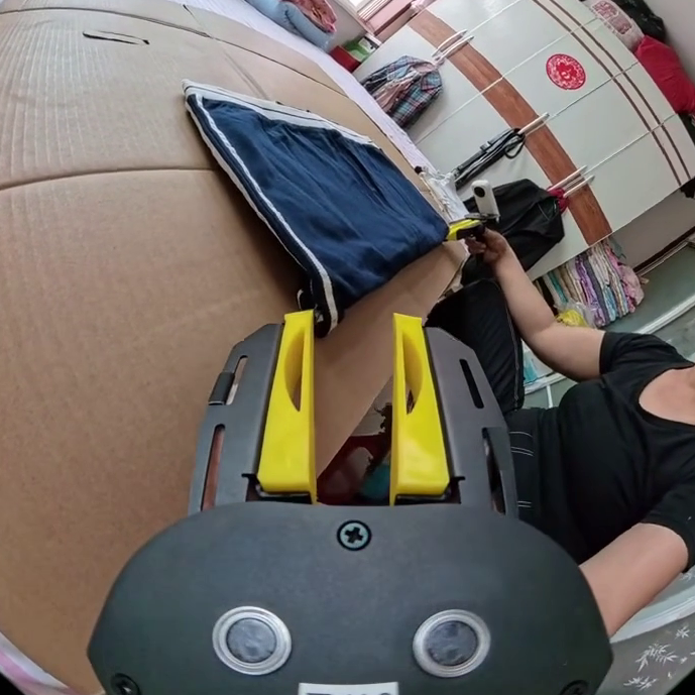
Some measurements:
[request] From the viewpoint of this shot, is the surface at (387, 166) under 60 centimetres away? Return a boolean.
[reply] false
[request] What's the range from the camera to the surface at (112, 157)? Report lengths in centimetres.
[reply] 19.4 centimetres
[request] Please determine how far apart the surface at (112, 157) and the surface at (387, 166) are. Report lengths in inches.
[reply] 30.4 inches
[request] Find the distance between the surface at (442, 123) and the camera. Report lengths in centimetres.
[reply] 241.6 centimetres
